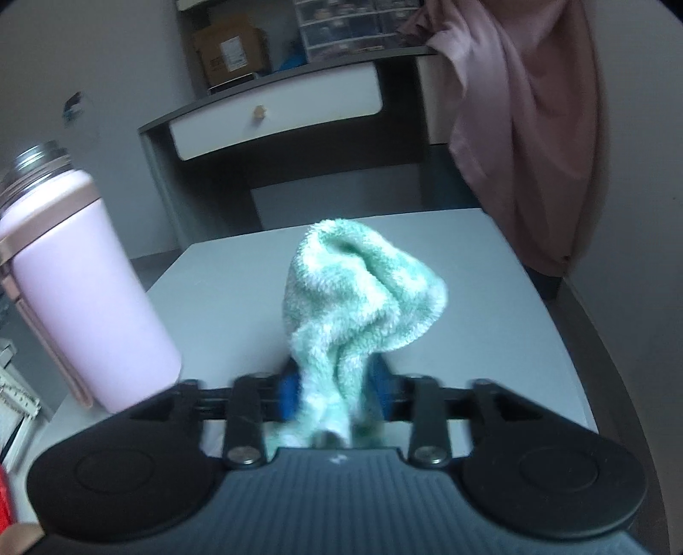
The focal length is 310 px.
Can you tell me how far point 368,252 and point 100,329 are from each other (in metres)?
0.159

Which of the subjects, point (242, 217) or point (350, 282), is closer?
point (350, 282)

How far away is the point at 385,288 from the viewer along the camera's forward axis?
0.380 feet

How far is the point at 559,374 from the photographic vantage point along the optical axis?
0.151m

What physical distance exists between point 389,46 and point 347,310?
977mm

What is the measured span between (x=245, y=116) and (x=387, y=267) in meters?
0.722

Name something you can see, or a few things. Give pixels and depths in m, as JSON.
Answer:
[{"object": "bottle", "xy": [86, 290], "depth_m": 0.136}, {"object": "fluffy green-and-white cloth", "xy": [363, 290], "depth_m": 0.110}, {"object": "table", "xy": [491, 299], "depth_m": 0.217}]

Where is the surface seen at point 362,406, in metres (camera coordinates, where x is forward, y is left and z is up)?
(0.111, -0.010, -0.044)

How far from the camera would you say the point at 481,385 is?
0.084 meters

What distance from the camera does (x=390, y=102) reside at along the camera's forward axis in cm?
62.8

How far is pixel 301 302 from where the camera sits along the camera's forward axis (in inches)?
4.72

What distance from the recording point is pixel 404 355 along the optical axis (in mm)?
192

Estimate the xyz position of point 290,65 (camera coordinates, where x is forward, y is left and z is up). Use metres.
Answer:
(0.880, 0.156, 0.753)

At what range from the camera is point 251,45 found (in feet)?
2.818

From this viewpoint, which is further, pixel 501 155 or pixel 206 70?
pixel 206 70

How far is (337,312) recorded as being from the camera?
112 mm

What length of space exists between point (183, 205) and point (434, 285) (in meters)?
0.971

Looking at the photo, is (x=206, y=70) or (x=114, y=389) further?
(x=206, y=70)
